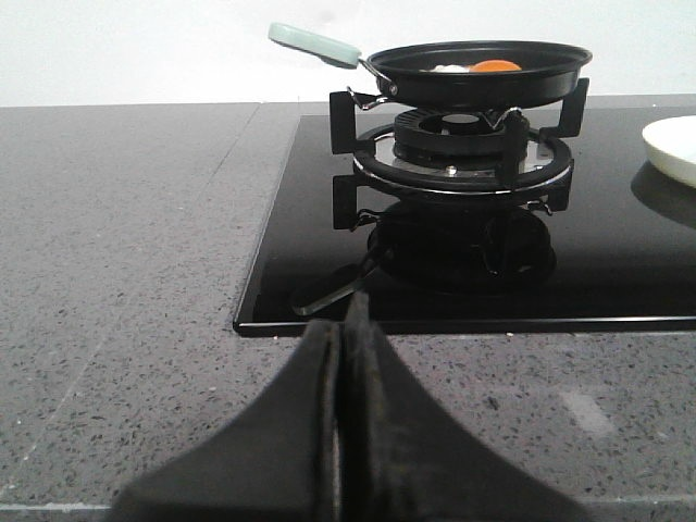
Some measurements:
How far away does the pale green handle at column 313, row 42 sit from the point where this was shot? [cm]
34.8 cm, roughly.
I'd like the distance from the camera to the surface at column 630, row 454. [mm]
Roughly 182 mm from the viewpoint.
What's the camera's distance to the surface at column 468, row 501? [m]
It's roughly 0.052 m from the lens.
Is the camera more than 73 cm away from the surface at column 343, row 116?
No.
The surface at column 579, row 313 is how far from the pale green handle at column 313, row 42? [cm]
The distance is about 22.9 cm.
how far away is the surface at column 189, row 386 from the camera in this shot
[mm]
Somewhere near 216 mm.
